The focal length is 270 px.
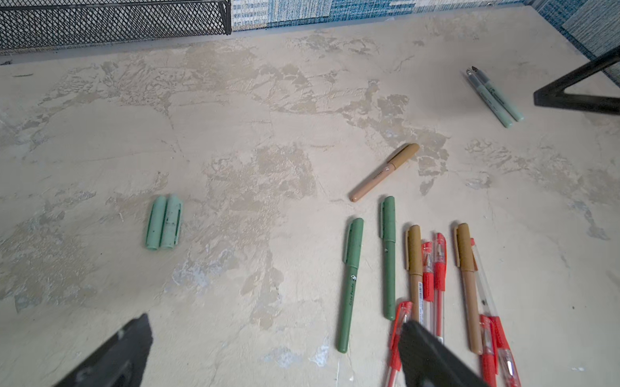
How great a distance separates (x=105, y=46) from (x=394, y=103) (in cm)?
47.0

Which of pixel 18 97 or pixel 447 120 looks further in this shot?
pixel 447 120

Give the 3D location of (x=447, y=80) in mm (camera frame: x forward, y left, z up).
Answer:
(510, -242, 190)

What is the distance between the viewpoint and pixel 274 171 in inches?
13.82

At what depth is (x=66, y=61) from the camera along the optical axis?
0.345 meters

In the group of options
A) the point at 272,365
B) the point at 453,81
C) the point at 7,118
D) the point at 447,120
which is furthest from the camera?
the point at 453,81

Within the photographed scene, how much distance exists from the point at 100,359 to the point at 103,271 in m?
0.249

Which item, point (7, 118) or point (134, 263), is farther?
point (7, 118)

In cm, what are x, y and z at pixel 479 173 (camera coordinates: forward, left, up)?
(43.1, -24.6, 3.0)

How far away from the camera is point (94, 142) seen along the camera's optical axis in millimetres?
306

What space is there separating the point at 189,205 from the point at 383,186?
25.5 cm

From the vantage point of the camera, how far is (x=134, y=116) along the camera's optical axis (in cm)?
33.5

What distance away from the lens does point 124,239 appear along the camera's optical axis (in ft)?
0.890

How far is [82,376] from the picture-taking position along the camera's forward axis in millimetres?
61

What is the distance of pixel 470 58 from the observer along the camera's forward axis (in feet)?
1.822

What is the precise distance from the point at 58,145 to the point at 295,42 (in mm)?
391

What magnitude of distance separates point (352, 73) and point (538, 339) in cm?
40.8

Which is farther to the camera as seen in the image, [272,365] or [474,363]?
[474,363]

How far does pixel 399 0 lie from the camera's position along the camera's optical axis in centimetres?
58.0

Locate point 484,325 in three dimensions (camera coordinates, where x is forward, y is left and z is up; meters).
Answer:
(0.326, -0.187, -0.134)

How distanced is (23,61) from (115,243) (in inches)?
12.43

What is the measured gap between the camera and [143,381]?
23.0 centimetres

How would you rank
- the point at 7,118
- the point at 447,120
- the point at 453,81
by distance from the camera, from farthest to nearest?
the point at 453,81, the point at 447,120, the point at 7,118
